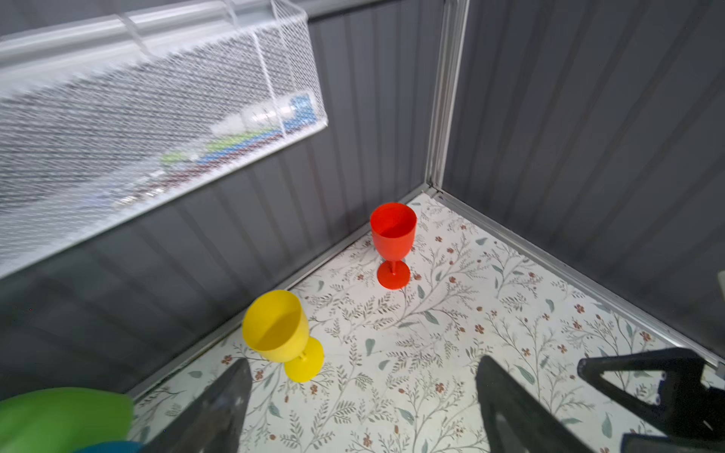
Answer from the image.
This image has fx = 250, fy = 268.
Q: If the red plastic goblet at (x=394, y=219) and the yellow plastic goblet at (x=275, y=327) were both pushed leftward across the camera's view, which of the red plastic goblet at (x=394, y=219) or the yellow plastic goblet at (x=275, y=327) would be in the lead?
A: The yellow plastic goblet
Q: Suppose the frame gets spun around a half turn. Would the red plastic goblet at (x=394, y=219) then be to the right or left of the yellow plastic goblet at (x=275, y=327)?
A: Left
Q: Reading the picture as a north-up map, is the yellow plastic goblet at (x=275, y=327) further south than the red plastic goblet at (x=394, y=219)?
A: Yes
